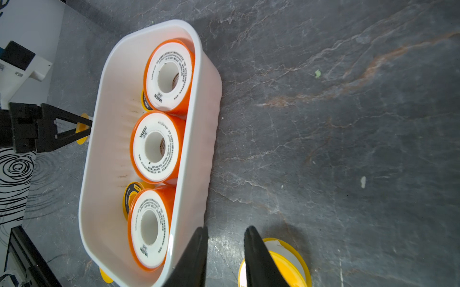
> Suppose you trimmed away the right half of the picture. Would most of the white storage box seen at 109,171 remain?
yes
> If the next step is backing off from the orange spool seen at 151,211, which way, left or right in the camera image, should the gripper head?
right
> Turn the image a quarter turn anticlockwise: which of the round all-yellow spool seen at 290,272 or the orange spool seen at 151,211 is then nearer the left-hand edge?
the orange spool
> Were the photo printed and hung upside down on a wall, which of the round all-yellow spool seen at 290,272 or the orange spool seen at 151,211 would be seen nearer the ceiling?
the round all-yellow spool
